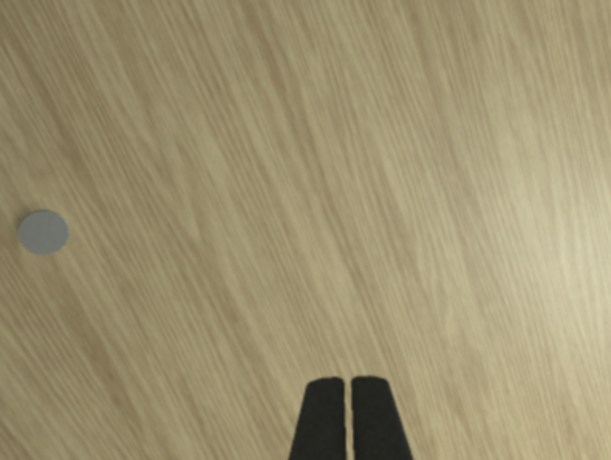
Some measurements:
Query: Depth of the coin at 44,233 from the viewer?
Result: The depth is 356 millimeters.
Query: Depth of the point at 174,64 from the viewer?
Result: The depth is 344 millimeters.
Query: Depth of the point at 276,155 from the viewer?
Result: The depth is 372 millimeters.
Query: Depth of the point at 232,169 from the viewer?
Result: The depth is 369 millimeters.
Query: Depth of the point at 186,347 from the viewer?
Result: The depth is 398 millimeters.
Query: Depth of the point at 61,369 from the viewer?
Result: The depth is 385 millimeters.
